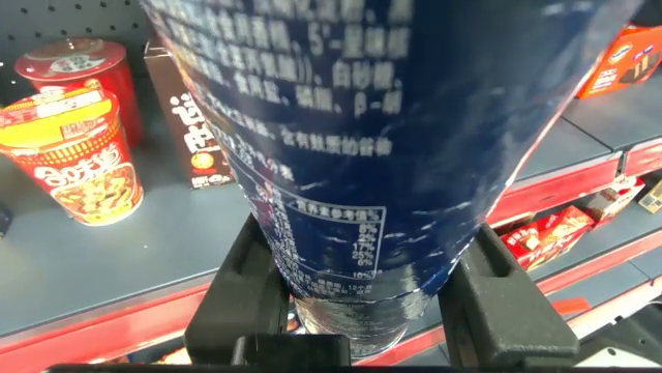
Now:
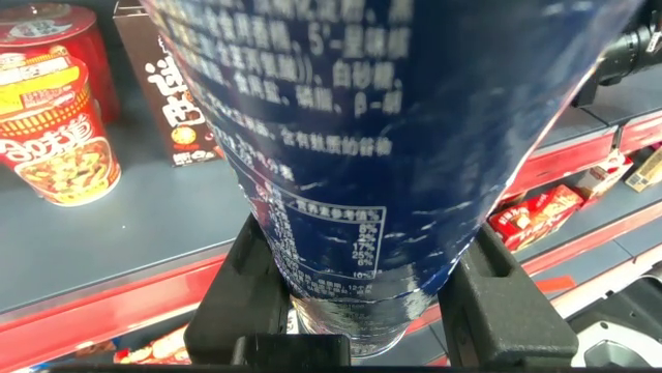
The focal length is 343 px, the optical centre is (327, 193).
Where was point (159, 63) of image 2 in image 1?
[183, 97]
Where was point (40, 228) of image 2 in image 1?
[70, 246]
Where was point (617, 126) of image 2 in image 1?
[621, 152]
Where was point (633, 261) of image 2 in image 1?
[651, 284]
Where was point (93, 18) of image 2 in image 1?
[123, 52]
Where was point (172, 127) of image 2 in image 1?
[192, 153]
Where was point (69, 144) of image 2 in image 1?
[100, 170]
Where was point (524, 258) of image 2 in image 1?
[536, 279]
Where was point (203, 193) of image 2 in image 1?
[219, 215]
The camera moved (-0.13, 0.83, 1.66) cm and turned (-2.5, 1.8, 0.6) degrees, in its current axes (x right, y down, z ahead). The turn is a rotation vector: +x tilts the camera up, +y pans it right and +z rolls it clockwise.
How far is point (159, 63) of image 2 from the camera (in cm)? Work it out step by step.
In image 1: (183, 97)
Lens distortion: small
With the camera's turn undone = (183, 97) rotated by (2.5, -1.8, -0.6) degrees = (167, 81)
Shift in y = 81 - 63 = 18 px
Pixels from centre = 81 - 193 = -112 px
Depth = (focal length * move down - pixels from centre * move ahead) / shift = (343 * 0.83 - (-112) * 1.66) / 18 = (284.69 - (-185.92)) / 18 = 470.61 / 18 = 26.1 cm
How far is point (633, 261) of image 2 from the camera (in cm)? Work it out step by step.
In image 1: (651, 284)
Lens distortion: small
With the camera's turn undone = (651, 284) rotated by (2.5, -1.8, -0.6) degrees = (629, 263)
Shift in x = 629 - 633 = -4 px, too small to triangulate
Estimated depth ≈ 112.5 cm
